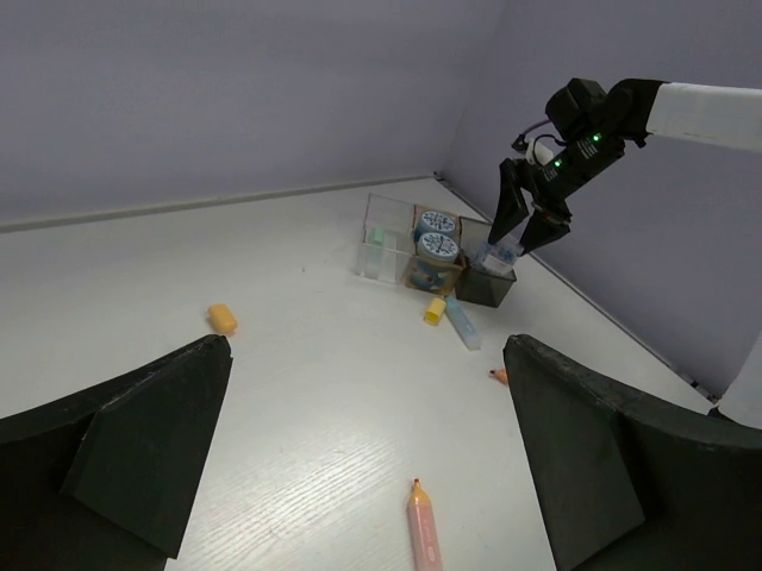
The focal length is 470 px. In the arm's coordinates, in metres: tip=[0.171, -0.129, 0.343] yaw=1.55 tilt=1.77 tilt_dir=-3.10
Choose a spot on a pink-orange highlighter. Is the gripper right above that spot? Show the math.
Pink-orange highlighter: pixel (426, 553)
Where the gripper would land: below the image
Gap right in the image ≈ 0.131 m
Gap up in the image ≈ 0.073 m
Image right, in the arm's axes = (cos(yaw), sin(yaw)) = (cos(1.55), sin(1.55)) = (0.021, 1.000)
Image up, in the arm's axes = (-sin(yaw), cos(yaw)) = (-1.000, 0.021)
Move = gap right × image right + gap up × image up = 0.131 × (0.021, 1.000) + 0.073 × (-1.000, 0.021) = (-0.070, 0.133) m
New position = tip + move = (0.171, -0.129) + (-0.070, 0.133) = (0.101, 0.004) m
Distance to move = √((-0.070)² + 0.133²) = 0.150 m
Lined up (within 0.02 m)? 0.150 ≥ 0.02, so no
